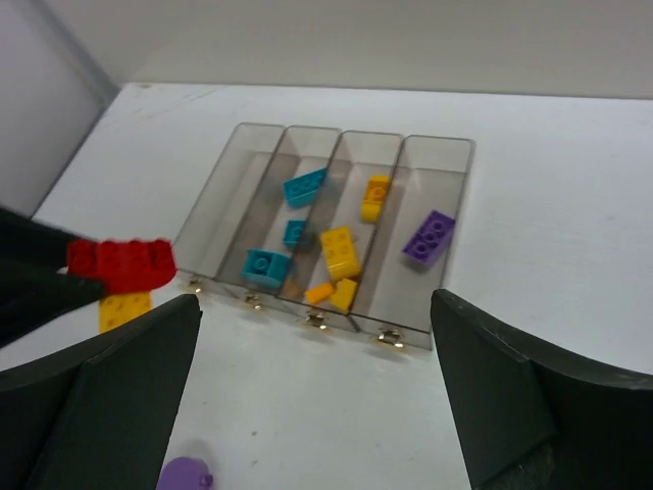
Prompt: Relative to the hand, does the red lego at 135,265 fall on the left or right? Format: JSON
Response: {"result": "left"}

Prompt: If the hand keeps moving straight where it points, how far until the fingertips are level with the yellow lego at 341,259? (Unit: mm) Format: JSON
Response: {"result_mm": 188}

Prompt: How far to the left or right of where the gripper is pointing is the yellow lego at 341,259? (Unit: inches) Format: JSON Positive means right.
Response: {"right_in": 0.8}

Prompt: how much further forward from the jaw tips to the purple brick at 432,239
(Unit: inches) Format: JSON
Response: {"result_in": 8.4}

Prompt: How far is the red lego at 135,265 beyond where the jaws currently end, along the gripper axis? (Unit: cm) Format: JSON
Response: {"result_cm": 7.9}

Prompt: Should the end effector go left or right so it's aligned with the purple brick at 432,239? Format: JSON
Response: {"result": "right"}

